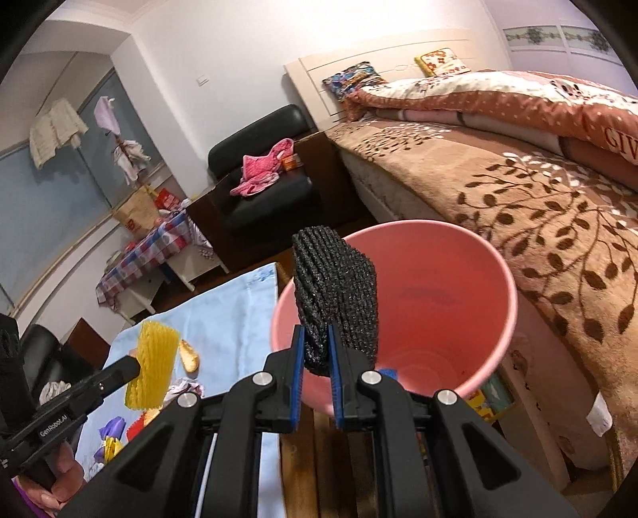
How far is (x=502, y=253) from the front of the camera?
221 millimetres

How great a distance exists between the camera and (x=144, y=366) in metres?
0.145

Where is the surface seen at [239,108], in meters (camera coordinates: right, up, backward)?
(-0.612, 1.273, -1.543)

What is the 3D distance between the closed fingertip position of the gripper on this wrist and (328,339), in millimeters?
20

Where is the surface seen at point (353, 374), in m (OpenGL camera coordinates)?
(0.013, -0.038, -0.084)

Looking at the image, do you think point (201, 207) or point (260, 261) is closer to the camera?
point (201, 207)

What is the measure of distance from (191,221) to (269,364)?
1484mm

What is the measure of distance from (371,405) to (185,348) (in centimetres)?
32.8

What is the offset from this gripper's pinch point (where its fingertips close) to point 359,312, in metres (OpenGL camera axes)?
(0.024, 0.012, -0.010)

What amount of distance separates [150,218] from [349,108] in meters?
1.699

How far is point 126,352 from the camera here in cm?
41.4

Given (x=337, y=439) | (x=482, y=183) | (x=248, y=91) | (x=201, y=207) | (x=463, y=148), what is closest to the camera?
(x=482, y=183)

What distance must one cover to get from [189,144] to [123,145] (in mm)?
600

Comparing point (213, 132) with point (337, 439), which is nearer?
point (337, 439)

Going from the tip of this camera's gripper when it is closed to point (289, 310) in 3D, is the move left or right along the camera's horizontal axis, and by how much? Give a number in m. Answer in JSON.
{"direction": "left", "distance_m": 0.030}

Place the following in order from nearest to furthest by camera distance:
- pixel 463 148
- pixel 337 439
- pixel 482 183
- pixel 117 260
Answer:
pixel 482 183
pixel 463 148
pixel 337 439
pixel 117 260

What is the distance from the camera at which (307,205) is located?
1.319 m

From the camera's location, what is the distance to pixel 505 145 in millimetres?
321

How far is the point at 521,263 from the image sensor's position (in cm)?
19.4

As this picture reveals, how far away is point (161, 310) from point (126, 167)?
123.5 cm

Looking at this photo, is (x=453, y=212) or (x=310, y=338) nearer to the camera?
(x=310, y=338)

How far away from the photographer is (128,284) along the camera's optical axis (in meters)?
1.521

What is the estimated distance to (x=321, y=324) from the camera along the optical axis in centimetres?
12.1

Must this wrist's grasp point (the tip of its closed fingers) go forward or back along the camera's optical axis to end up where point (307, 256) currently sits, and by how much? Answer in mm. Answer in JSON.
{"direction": "forward", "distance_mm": 20}

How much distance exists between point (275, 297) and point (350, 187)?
110.8 cm

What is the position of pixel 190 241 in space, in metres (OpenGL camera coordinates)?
(-0.811, 0.187, -1.421)

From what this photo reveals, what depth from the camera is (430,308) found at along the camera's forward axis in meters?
0.321
